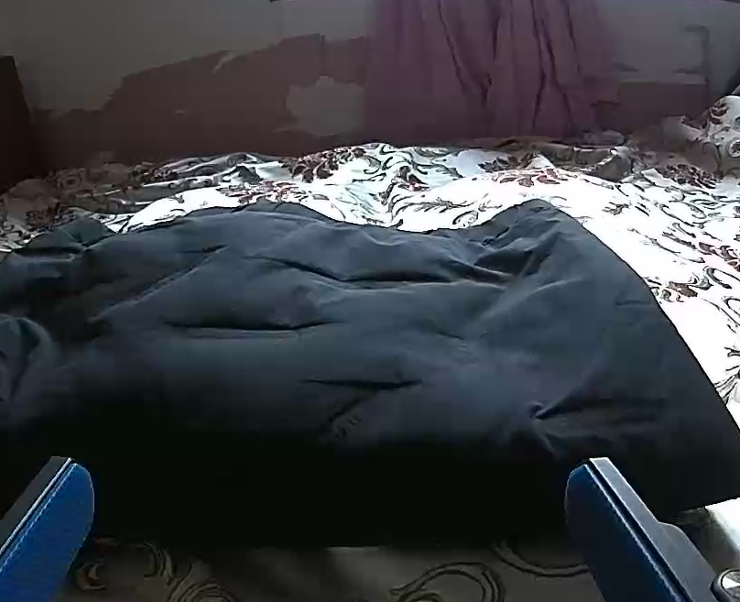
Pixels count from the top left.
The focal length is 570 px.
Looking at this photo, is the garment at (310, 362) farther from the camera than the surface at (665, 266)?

No.

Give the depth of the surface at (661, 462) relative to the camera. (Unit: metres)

0.221

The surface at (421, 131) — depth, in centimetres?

146.2

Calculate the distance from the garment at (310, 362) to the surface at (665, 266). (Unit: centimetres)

39.5

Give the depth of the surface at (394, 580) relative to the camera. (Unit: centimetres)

25.2

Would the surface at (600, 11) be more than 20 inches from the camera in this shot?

Yes.

